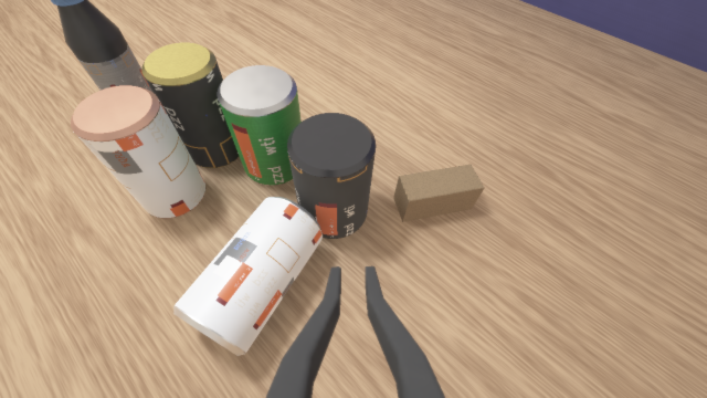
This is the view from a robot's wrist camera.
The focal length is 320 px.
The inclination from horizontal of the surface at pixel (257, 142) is 90°.
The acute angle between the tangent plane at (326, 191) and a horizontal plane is 90°.
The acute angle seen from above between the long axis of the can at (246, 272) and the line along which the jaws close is 61°.
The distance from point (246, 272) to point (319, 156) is 4 inches.
